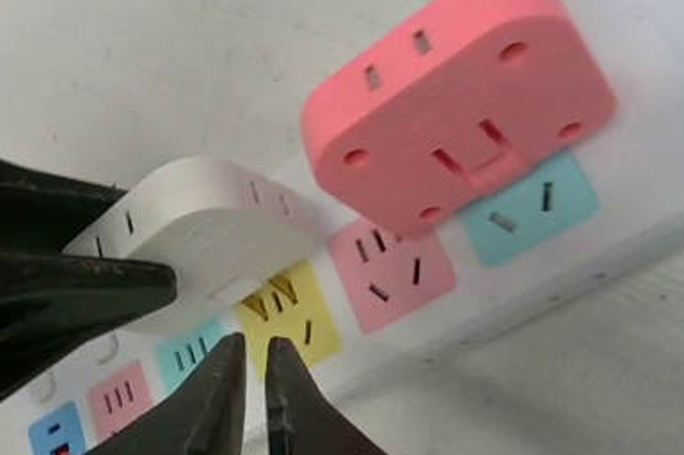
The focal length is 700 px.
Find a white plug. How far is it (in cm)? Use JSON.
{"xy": [203, 217], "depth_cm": 17.5}
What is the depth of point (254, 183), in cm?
18.8
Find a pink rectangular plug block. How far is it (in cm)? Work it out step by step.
Position in the image: (487, 80)
Opposite edges: (319, 182), (575, 28)
Span in the image = sqrt((575 - 319)^2 + (182 - 28)^2) = 299 px
True span: about 6.3 cm
Distance from the camera = focal length * true span / span in the image = 700 * 6.3 / 299 = 14.7 cm
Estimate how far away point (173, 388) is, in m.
0.254
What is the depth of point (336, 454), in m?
0.085
